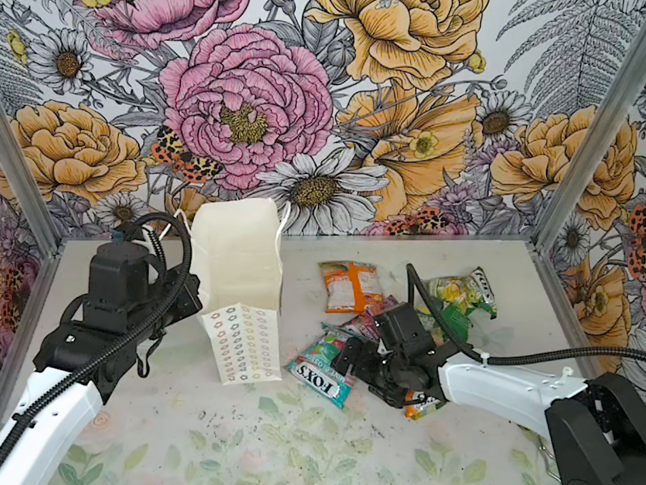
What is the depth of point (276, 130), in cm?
105.3
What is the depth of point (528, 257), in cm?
122.5
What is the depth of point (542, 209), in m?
1.219
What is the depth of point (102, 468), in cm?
88.9
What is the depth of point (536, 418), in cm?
54.1
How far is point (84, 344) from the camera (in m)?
0.528
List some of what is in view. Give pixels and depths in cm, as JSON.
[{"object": "orange snack packet", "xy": [350, 286], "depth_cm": 111.1}]
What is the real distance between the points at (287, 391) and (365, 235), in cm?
49.1
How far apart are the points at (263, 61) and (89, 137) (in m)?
0.392
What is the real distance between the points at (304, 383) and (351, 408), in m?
0.100
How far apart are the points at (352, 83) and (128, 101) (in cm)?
43.4
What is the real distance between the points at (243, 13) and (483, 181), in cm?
63.3
